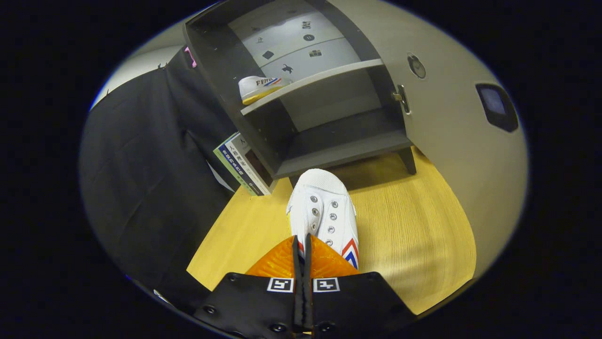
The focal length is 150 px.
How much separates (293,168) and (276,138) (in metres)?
0.12

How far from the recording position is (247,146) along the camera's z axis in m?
0.43

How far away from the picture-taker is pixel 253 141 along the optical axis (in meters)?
0.31

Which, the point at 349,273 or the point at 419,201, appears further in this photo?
the point at 419,201

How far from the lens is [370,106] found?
45.3cm

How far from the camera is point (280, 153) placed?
1.300 feet

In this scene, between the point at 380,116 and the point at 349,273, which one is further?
the point at 380,116

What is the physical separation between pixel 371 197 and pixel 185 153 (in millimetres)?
906

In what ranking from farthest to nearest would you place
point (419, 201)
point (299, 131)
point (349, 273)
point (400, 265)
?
point (299, 131)
point (419, 201)
point (400, 265)
point (349, 273)

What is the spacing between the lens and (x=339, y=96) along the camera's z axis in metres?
0.45

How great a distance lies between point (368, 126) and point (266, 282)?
41.8 centimetres

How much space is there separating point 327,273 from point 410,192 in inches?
11.15

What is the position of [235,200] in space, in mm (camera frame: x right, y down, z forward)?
(-268, 111, 546)

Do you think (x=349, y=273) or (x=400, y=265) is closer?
(x=349, y=273)

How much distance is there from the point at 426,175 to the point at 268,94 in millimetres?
411

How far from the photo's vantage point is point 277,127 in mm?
419

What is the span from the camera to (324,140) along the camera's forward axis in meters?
0.41

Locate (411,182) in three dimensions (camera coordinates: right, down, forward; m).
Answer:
(0.240, 0.017, 0.286)

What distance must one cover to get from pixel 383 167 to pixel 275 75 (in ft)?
1.62

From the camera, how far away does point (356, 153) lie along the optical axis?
11.25 inches

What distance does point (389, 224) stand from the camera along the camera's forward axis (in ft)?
0.80

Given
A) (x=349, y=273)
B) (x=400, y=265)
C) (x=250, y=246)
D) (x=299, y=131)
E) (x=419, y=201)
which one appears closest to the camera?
(x=349, y=273)

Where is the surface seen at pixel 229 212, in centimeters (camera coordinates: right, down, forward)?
(-27.5, 15.3, 50.4)
